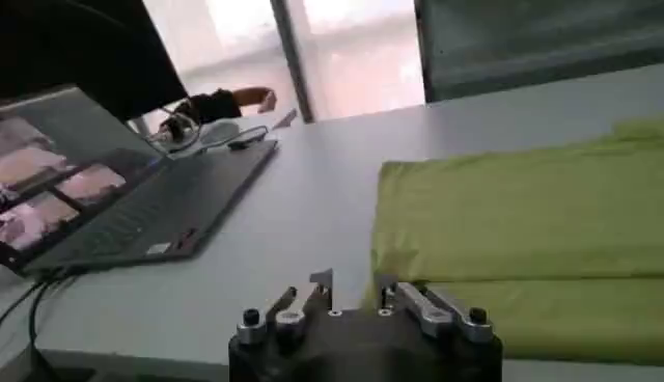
How far back from the lens is the surface at (331, 182) in m? Number only.
0.48

The surface at (185, 282) and the surface at (556, 115): which is further from the camera?
surface at (556, 115)

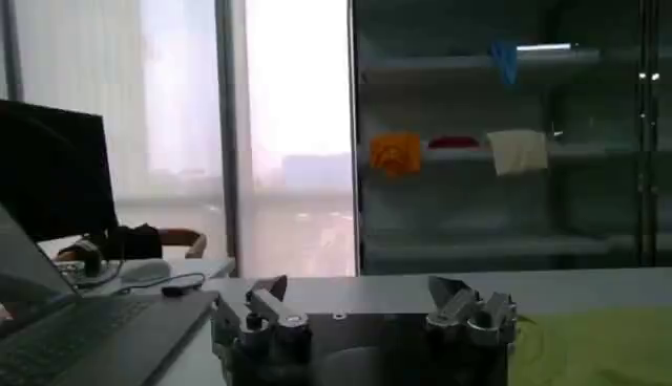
How far back from the lens is the surface at (522, 93) in m? Number only.
1.61

The surface at (100, 369) and the surface at (60, 191): which is further from the camera?
surface at (60, 191)

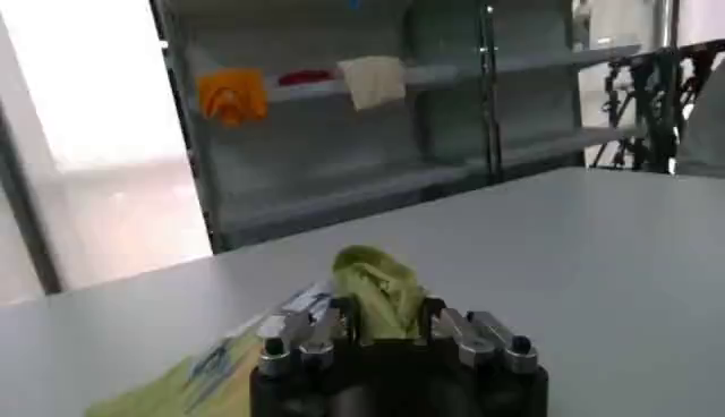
How far back from the lens is the surface at (676, 317) in m? Number only.
0.29

The surface at (30, 126) and the surface at (651, 241): which is further from the camera?
surface at (30, 126)

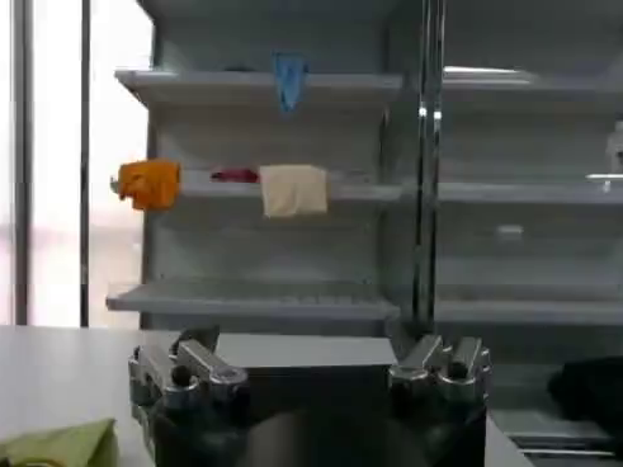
How far back from the lens is the surface at (128, 169) in m? Number only.
1.26

The surface at (227, 237) and the surface at (59, 276): which is further from the camera?
surface at (59, 276)

